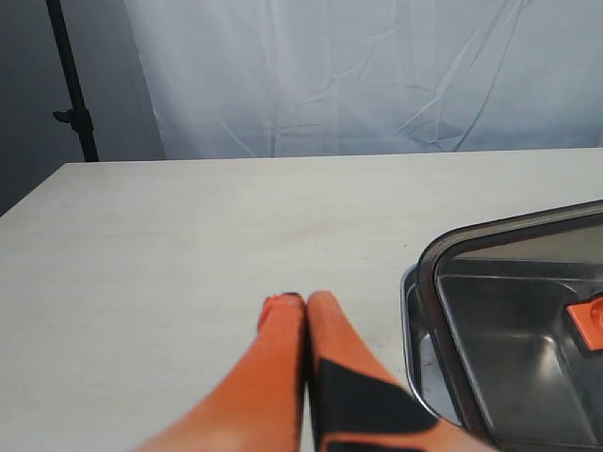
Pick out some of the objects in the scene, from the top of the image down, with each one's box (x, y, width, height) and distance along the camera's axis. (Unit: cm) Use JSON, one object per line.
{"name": "black metal pole", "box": [46, 0, 53, 162], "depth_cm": 70.5}
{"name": "white plastic sheet", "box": [125, 0, 478, 158], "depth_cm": 71.7}
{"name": "dark metal sink", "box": [402, 258, 201, 193], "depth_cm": 33.4}
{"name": "orange plastic block", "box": [566, 297, 37, 54], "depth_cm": 33.9}

